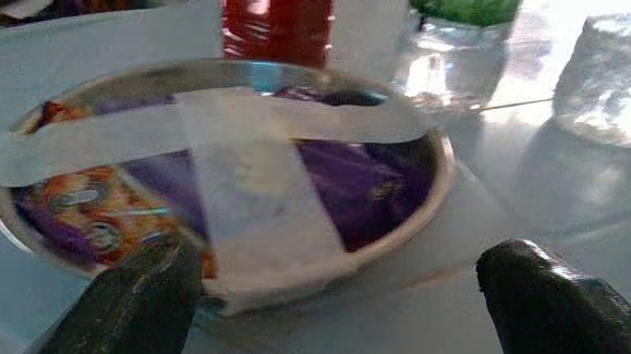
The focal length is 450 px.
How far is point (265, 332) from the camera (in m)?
0.14
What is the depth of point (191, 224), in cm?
13.5
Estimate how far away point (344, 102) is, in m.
0.20
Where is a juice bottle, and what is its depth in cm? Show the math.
Pixel: (277, 14)
Edges: (222, 20), (331, 20)
Size in the image = 331 − 222 = 109 px
Real size ≈ 6.2 cm
Distance = focal length × real size / size in the image = 450 × 6.2 / 109 = 25.6 cm
